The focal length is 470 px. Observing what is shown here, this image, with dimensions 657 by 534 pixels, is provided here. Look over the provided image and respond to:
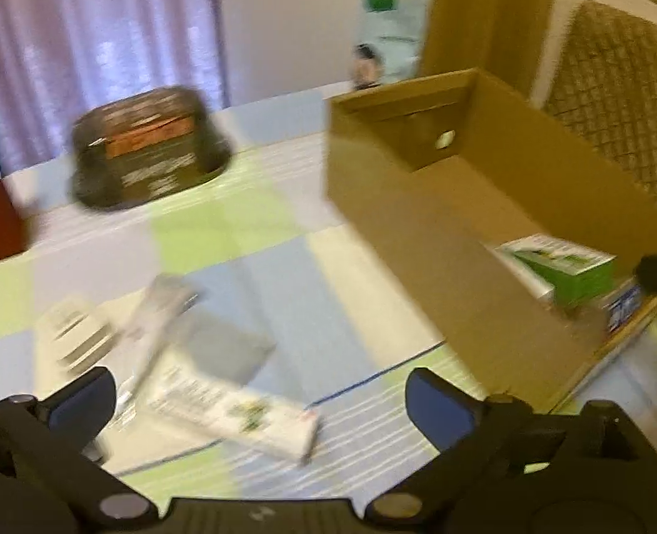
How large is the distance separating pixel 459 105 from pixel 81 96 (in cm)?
124.3

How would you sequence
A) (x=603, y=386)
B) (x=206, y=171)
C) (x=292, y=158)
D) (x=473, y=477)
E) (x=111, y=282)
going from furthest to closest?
(x=292, y=158) → (x=206, y=171) → (x=111, y=282) → (x=603, y=386) → (x=473, y=477)

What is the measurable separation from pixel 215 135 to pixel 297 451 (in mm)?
377

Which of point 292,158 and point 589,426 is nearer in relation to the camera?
point 589,426

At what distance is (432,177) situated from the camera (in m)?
0.558

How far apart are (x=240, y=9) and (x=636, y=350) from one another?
1.178 meters

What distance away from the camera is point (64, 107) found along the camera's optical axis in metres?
1.245

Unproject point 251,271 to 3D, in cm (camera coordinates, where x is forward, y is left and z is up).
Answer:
(44.5, 7.4, -0.4)

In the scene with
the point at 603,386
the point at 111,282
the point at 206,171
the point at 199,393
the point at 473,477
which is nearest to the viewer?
the point at 473,477

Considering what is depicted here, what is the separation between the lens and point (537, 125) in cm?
45.6

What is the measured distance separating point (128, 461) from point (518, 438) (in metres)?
0.316

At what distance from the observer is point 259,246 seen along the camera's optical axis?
46.8cm

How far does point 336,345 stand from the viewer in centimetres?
39.7

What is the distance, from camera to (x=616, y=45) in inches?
27.09

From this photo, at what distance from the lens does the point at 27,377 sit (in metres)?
0.344

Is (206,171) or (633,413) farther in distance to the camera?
(206,171)

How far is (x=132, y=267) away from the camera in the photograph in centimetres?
43.7

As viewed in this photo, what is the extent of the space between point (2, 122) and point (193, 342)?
127.6cm

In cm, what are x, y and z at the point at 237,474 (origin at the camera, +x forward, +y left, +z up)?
(31.5, 6.3, -15.4)

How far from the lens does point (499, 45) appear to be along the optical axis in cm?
84.0

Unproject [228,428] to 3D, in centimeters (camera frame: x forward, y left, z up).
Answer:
(31.5, 6.9, -11.6)

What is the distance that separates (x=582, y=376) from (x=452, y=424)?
0.662 ft

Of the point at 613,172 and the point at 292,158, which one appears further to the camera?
the point at 292,158
